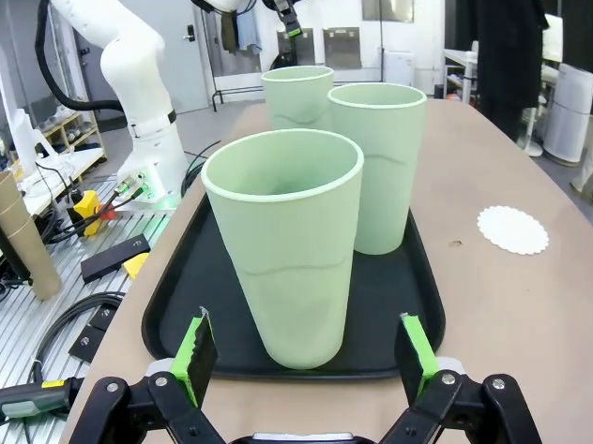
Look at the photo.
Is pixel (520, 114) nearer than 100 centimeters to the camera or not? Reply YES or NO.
NO
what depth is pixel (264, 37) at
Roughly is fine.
352 centimeters.
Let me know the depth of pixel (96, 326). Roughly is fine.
Depth: 45 centimeters.
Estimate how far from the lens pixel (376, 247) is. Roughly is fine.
Its depth is about 34 centimeters.
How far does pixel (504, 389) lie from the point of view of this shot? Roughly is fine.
Looks like 8 centimeters.
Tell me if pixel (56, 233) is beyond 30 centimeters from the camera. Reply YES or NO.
YES
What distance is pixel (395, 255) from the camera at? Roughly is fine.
34 centimeters, roughly.
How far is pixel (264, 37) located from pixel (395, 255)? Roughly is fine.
Straight line: 388 centimeters.
